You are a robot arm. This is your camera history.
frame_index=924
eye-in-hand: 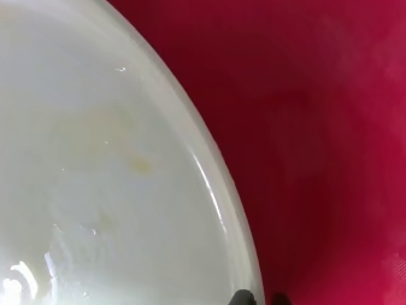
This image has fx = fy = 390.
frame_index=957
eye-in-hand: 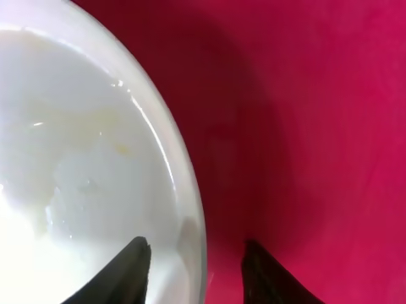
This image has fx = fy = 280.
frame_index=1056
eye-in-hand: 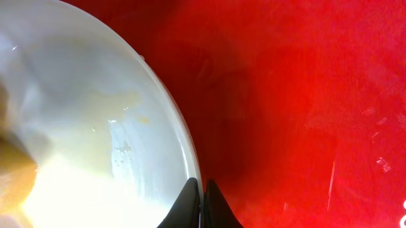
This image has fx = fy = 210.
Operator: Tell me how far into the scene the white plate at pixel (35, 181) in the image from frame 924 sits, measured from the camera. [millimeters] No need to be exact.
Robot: 119 millimeters
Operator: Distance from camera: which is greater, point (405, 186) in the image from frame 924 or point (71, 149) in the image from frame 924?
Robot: Point (71, 149) in the image from frame 924
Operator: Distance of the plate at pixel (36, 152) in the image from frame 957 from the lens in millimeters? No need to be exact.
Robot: 108 millimeters
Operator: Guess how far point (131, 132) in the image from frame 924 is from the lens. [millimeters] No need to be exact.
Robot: 106 millimeters
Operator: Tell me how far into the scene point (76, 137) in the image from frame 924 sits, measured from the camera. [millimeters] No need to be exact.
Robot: 112 millimeters
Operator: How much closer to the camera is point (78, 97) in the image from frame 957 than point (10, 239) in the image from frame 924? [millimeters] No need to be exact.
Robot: 22 millimeters
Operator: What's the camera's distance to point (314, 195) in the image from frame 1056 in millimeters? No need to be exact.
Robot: 93 millimeters
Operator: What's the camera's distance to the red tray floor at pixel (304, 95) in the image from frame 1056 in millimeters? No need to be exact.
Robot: 87 millimeters
